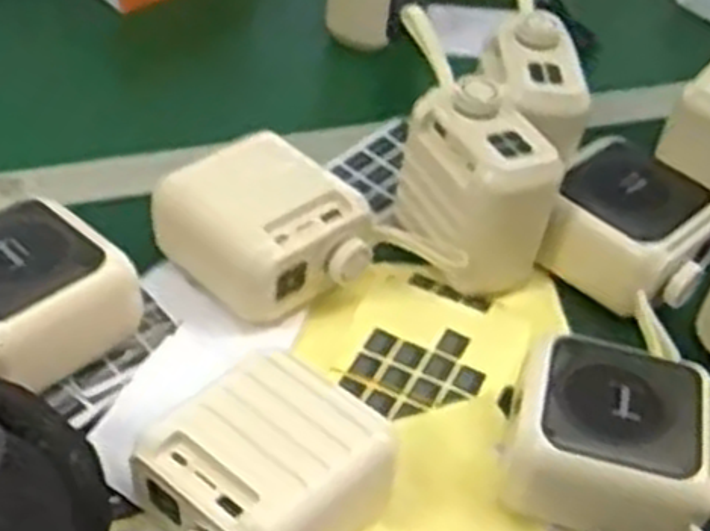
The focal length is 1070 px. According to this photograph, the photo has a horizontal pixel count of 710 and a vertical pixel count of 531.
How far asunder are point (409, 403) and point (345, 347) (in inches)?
1.97

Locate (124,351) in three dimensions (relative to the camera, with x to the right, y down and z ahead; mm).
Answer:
(-116, 44, 537)

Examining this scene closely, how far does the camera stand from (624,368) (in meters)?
0.511

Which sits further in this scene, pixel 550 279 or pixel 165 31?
pixel 165 31

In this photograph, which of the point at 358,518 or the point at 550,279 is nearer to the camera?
the point at 358,518

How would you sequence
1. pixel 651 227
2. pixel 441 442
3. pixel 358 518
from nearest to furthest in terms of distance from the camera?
pixel 358 518 < pixel 441 442 < pixel 651 227

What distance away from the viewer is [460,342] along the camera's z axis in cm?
58.3

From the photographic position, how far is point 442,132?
0.596 m

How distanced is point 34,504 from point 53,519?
1.0cm

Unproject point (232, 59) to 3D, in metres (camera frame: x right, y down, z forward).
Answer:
(-0.101, -0.167, 0.893)

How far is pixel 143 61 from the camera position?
88.9cm

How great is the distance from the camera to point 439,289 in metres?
0.616

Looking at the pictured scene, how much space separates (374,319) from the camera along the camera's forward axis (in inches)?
23.19

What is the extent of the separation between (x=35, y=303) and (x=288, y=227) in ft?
0.445

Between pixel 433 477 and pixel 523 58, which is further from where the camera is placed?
pixel 523 58

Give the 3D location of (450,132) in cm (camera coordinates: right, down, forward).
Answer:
(5.1, -7.1, 59.3)

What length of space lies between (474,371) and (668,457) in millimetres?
124

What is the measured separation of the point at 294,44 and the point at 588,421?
1.622 ft

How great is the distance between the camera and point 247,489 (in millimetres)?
433

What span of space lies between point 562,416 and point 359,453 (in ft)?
0.331

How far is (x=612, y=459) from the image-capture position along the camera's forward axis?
0.473m

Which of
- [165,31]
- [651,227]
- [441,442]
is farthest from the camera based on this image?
[165,31]

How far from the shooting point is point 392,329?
1.920ft
